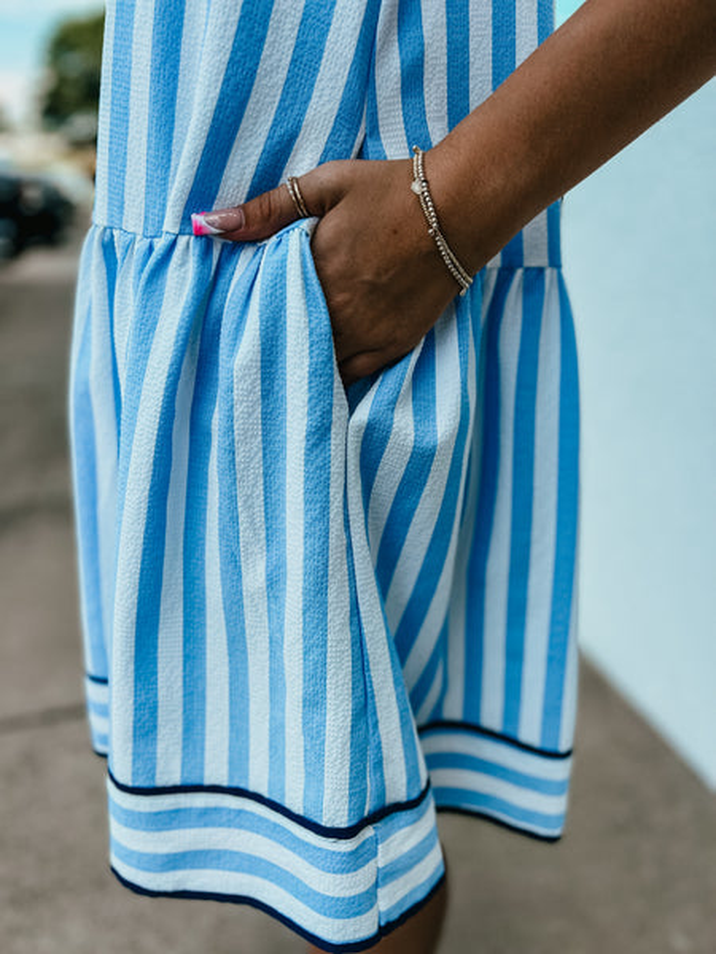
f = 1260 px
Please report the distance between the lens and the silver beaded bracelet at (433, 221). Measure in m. About 0.483 m.
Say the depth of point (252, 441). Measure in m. About 0.507 m.
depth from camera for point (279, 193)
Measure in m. About 0.502 m.
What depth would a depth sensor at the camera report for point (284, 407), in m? About 0.503 m.
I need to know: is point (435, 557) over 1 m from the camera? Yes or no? No.
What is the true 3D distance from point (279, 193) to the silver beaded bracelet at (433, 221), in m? About 0.065 m.
